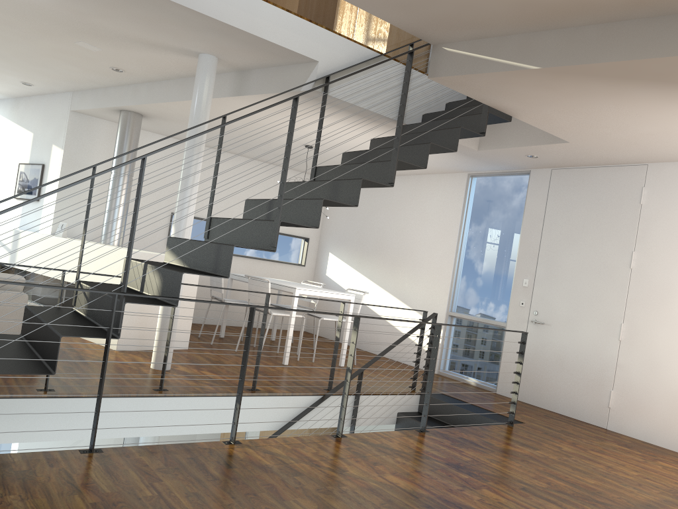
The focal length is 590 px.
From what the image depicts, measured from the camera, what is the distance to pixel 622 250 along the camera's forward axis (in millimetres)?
4875

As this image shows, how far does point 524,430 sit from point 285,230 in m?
4.64

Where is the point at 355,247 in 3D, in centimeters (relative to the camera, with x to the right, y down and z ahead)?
(21, -29, 773)

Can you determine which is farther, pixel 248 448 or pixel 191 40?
pixel 191 40

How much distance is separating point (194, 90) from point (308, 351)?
10.4 ft

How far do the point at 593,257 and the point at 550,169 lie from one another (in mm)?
974

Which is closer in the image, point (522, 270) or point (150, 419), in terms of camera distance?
point (150, 419)

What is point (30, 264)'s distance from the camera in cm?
590

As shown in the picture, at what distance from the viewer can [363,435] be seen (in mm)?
3497

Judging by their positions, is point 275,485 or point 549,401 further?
point 549,401

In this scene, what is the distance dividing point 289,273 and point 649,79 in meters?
5.67

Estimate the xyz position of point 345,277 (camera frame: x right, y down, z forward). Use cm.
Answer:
(8, 10, 782)

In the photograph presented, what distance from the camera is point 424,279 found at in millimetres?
6648

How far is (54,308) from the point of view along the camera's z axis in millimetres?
3273

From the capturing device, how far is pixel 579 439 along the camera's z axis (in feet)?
14.0

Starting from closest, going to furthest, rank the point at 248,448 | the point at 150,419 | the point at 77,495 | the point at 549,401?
the point at 77,495 < the point at 248,448 < the point at 150,419 < the point at 549,401

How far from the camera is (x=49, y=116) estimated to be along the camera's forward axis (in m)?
6.58

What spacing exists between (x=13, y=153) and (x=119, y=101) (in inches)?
85.6

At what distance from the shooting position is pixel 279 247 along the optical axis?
26.7ft

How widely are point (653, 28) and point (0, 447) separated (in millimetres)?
4655

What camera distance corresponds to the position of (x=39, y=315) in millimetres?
2937

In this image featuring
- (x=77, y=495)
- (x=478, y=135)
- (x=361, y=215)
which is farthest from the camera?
(x=361, y=215)

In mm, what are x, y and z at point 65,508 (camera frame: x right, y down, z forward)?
(-944, 822, 2023)
